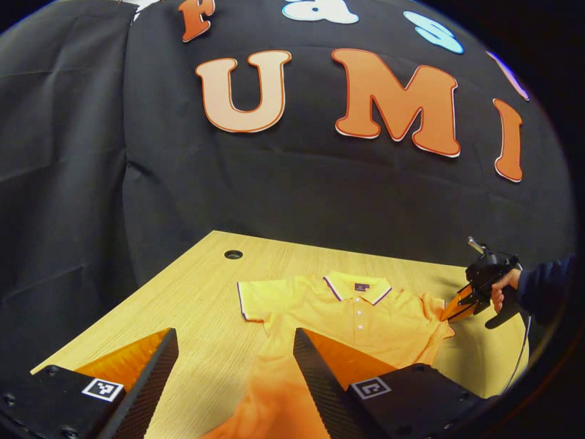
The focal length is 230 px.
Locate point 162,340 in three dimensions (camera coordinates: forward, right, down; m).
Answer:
(0.105, -0.075, 0.085)

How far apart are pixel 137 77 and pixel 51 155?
48.2 centimetres

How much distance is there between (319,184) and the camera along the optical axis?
0.681 metres

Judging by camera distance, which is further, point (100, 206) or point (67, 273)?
point (100, 206)

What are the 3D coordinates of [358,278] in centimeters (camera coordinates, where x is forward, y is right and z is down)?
(59.0, 18.6, 17.6)

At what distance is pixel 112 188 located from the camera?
1.997 feet

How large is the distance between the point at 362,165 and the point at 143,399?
26.86 inches

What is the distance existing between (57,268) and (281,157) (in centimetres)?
81.1

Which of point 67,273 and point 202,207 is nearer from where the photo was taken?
point 67,273

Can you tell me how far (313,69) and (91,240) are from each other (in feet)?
3.017

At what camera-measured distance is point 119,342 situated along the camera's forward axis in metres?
0.253

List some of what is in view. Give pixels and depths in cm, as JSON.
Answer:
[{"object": "shirt", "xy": [348, 316], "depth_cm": 44.1}, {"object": "table", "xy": [197, 309], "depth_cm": 40.4}]

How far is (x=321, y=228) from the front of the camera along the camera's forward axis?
0.746m

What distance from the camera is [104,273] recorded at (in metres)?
0.571

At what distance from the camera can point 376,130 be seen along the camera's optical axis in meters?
0.558

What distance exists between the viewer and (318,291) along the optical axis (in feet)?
1.718

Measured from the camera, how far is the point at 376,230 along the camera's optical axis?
706 millimetres
